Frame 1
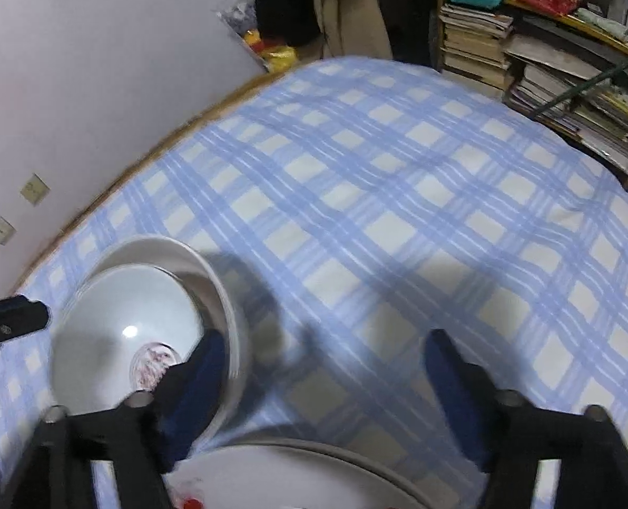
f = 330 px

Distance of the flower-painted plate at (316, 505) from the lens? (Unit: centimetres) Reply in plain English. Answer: The depth is 13.8 cm.
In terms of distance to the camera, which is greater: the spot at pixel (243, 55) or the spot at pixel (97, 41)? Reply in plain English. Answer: The spot at pixel (243, 55) sits farther back.
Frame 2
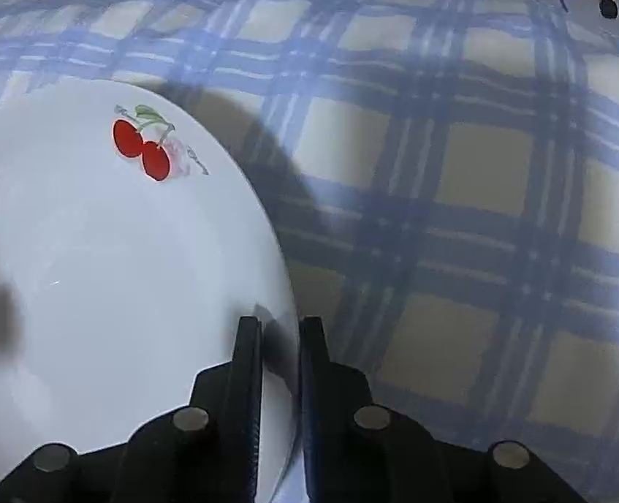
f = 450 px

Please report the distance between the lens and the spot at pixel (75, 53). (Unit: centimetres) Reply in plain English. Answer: Somewhere near 19.9 cm.
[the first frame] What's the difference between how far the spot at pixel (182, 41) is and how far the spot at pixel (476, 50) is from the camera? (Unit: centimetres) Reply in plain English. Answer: My estimate is 14.8 cm.
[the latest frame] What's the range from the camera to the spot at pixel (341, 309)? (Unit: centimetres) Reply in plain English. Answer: Looks like 13.9 cm.
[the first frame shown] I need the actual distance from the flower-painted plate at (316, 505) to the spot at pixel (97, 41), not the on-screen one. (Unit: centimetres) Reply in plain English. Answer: Roughly 110.9 cm in a straight line.
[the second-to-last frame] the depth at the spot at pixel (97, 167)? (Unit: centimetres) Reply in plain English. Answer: About 89.4 cm.
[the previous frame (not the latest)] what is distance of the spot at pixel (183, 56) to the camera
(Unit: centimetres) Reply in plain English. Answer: Around 85.1 cm.
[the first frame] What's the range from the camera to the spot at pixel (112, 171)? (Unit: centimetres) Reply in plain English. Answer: About 94.3 cm from the camera.
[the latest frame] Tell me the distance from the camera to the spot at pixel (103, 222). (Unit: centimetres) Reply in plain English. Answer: Depth: 15.6 cm.
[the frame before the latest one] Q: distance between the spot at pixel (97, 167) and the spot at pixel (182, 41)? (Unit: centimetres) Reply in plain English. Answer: Roughly 50.2 cm.
